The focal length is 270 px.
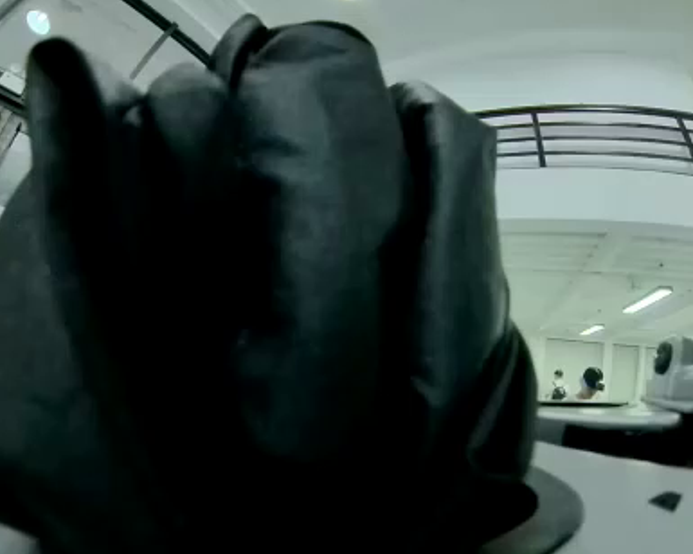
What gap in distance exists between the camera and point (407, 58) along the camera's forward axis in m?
2.916

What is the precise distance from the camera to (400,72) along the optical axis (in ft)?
9.750

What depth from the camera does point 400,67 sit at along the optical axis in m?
2.966

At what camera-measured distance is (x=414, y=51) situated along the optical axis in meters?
2.860

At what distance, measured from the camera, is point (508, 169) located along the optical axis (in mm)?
2021

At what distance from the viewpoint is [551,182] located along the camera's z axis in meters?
1.874

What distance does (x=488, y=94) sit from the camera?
8.052ft

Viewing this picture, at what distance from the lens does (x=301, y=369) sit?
9.5 cm

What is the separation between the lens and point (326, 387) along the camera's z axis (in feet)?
0.312

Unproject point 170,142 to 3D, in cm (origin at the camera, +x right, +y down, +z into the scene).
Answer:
(-6.9, -5.4, 9.1)
